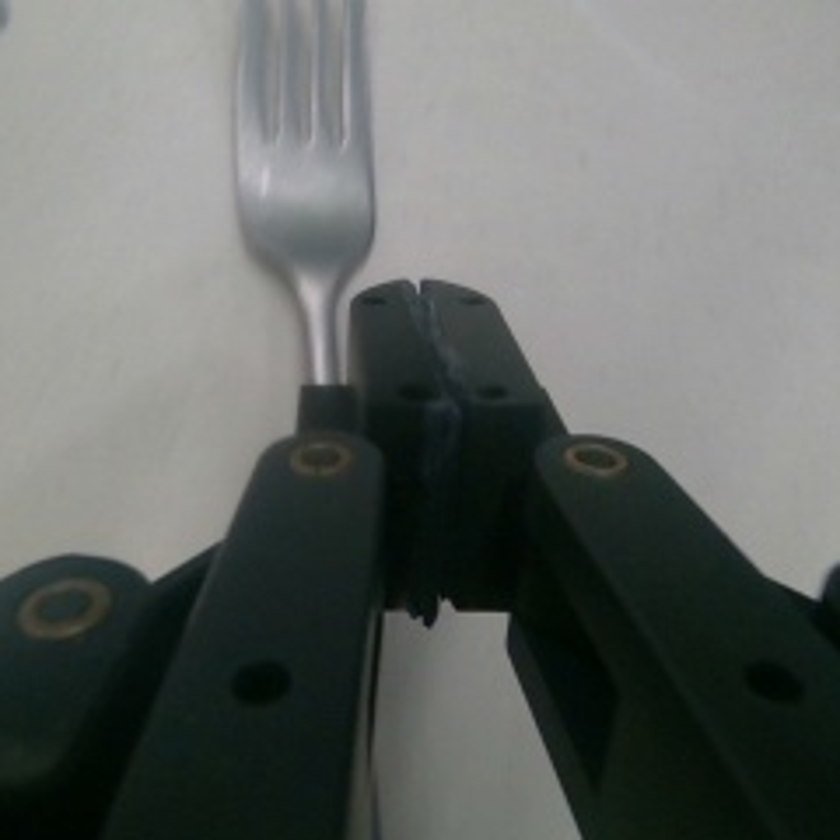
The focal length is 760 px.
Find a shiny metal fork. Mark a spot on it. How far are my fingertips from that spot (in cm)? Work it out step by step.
Where the fingertips would meet: at (397, 387), depth ≈ 10.8 cm
Shiny metal fork: at (306, 166), depth ≈ 13.2 cm
Ahead = object depth − fingertip depth = 13.2 − 10.8 = 2.4 cm
Right of the fingertips ≈ -1.5 cm
Down from the fingertips ≈ -4.0 cm
Distance = √(ahead² + right² + down²) = √(2.4² + (-1.5)² + (-4.0)²) = 4.9 cm
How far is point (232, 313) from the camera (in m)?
0.126
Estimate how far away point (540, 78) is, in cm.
14.4
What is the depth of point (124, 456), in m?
0.120
